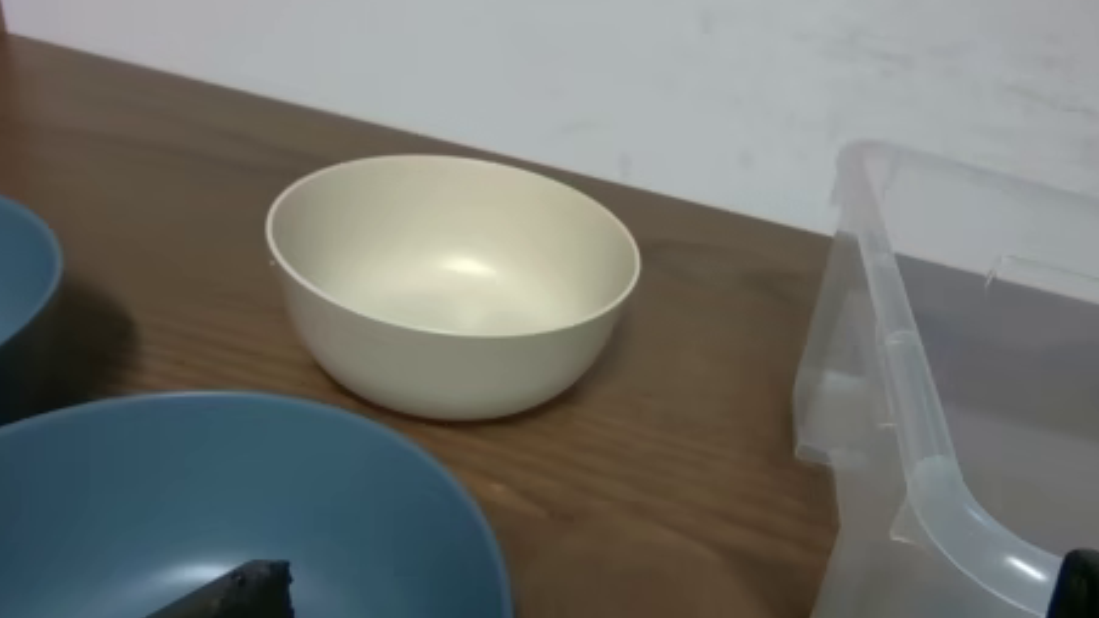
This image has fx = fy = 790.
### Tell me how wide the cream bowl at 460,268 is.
~15.1 centimeters

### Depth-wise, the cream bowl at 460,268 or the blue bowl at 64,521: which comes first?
The blue bowl

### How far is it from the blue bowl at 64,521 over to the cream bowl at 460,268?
~23.9 centimeters

